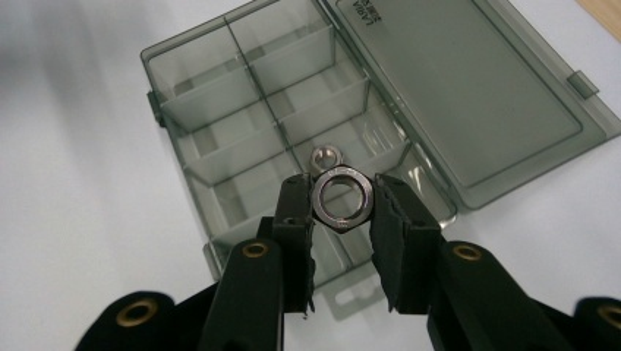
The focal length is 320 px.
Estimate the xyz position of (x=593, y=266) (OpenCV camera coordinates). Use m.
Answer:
(0.174, 0.056, 0.194)

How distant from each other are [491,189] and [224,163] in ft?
0.58

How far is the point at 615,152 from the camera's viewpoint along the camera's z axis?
21.3cm

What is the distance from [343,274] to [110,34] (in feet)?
0.95

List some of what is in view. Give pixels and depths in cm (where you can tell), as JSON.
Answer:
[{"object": "silver hex nut", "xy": [341, 196], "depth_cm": 22.1}, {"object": "grey see-through compartment box", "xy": [242, 138]}]

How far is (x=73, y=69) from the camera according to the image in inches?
10.94

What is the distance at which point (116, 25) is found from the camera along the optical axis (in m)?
0.29

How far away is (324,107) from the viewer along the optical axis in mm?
206

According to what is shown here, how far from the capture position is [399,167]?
214mm

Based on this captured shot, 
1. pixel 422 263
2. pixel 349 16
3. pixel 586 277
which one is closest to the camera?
pixel 422 263

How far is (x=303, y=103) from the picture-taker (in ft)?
0.81

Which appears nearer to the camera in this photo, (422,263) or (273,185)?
(422,263)

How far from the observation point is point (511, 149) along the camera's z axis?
8.59 inches

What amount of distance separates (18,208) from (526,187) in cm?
36.9

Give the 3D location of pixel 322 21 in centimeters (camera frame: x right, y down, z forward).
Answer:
(1.0, -11.5, 23.6)

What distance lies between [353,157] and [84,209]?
0.20m

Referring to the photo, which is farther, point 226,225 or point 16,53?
point 16,53

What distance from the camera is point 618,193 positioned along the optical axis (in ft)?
0.67
